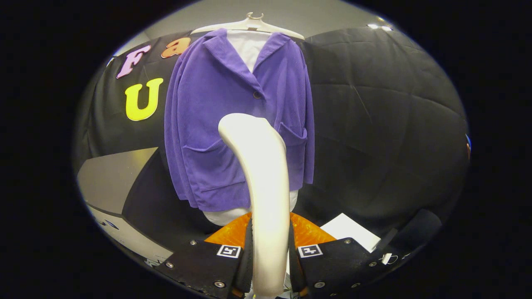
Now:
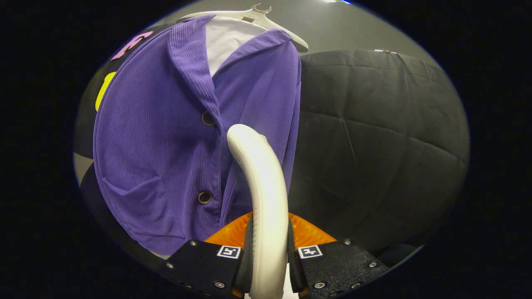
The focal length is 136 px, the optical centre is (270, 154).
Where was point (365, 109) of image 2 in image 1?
[367, 76]
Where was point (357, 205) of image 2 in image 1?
[378, 158]
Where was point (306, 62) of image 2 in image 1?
[311, 43]
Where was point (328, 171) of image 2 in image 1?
[350, 130]
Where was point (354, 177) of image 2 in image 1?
[371, 133]
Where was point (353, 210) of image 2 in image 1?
[375, 163]
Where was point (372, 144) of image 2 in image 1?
[379, 103]
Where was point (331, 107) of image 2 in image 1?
[341, 78]
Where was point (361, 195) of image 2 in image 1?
[380, 148]
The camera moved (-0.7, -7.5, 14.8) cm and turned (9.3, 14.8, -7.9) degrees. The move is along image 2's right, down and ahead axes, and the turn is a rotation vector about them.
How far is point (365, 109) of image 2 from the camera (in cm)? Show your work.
Match in image 1: (367, 76)
Lens distortion: too large to triangulate
Depth by eye ~ 43.4 cm
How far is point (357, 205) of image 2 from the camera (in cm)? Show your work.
Match in image 1: (378, 158)
Lens distortion: too large to triangulate
Depth by eye ~ 45.1 cm
